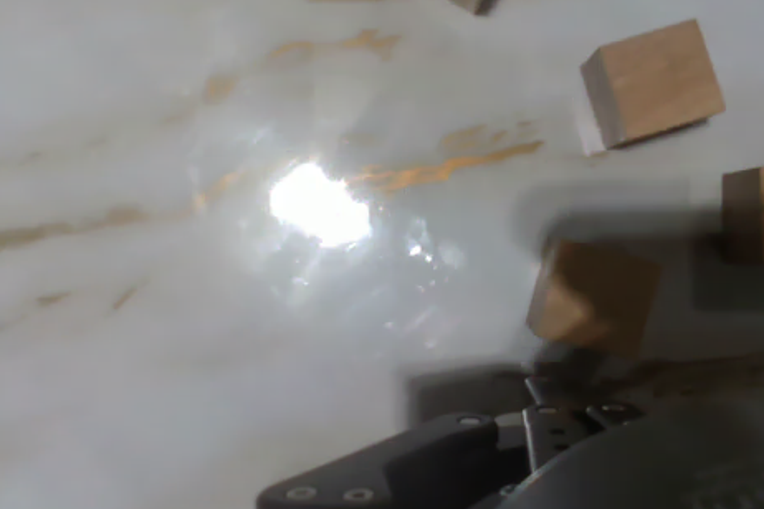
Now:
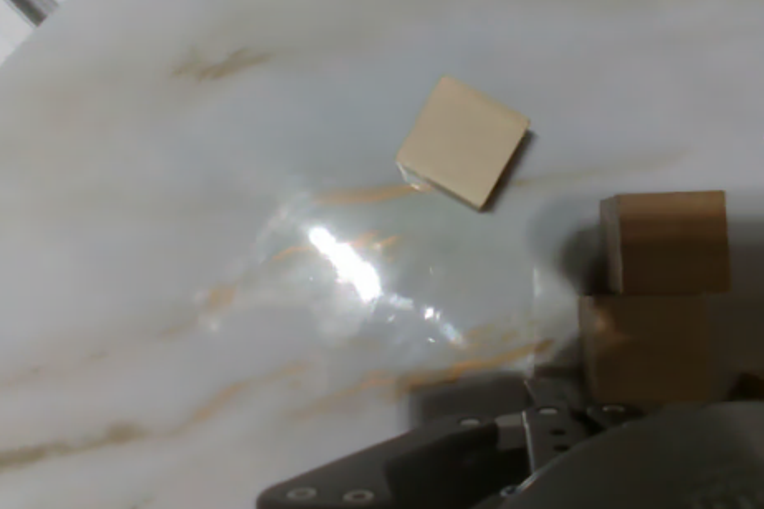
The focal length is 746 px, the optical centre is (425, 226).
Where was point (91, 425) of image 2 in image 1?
[91, 208]
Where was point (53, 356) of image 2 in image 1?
[54, 140]
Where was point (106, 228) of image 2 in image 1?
[107, 18]
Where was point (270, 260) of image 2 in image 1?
[268, 55]
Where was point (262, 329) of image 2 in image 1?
[258, 123]
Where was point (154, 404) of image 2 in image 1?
[152, 190]
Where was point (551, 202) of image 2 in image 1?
[545, 9]
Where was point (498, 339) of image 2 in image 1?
[487, 140]
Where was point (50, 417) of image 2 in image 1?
[50, 199]
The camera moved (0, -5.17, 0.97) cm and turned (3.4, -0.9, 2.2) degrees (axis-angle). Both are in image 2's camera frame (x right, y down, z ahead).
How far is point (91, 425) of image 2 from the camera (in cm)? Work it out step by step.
Match in image 1: (91, 208)
Lens distortion: small
With the camera's turn undone = (91, 208) rotated by (-3.4, 0.9, -2.2) degrees = (105, 265)
Disparity in y = 265 − 425 = -160 px
Pixels from centre = 265 − 226 = 39 px
Depth = (focal length × move down − pixels from centre × move ahead) ÷ disparity = (746 × (-5.17) − 39 × 0.97) ÷ (-160) = (-3856.82 − 37.83) ÷ (-160) = -3894.65 ÷ (-160) = 24.3 cm
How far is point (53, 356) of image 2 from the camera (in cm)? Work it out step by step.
Match in image 1: (54, 140)
Lens distortion: small
With the camera's turn undone = (54, 140) rotated by (-3.4, 0.9, -2.2) degrees = (68, 199)
Disparity in y = 199 − 356 = -157 px
Pixels from centre = 199 − 226 = -27 px
Depth = (focal length × move down − pixels from centre × move ahead) ÷ disparity = (746 × (-5.17) − (-27) × 0.97) ÷ (-157) = (-3856.82 − (-26.19)) ÷ (-157) = -3830.63 ÷ (-157) = 24.4 cm
